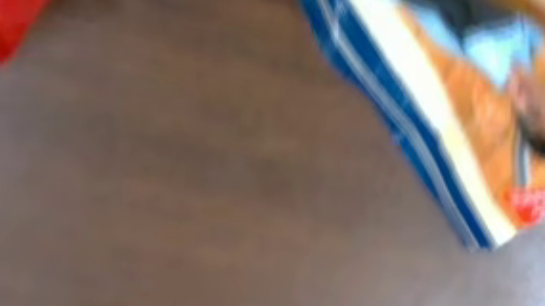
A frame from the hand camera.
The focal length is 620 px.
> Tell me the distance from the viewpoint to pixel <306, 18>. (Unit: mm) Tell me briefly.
Approximately 165 mm.
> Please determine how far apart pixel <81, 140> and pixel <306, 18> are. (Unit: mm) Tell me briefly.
75 mm
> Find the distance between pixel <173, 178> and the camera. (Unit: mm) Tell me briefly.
194 mm, roughly.
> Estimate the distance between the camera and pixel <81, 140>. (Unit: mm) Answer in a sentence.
I'd estimate 192 mm.
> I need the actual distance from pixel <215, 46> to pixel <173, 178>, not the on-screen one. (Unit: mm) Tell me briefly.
Around 43 mm.
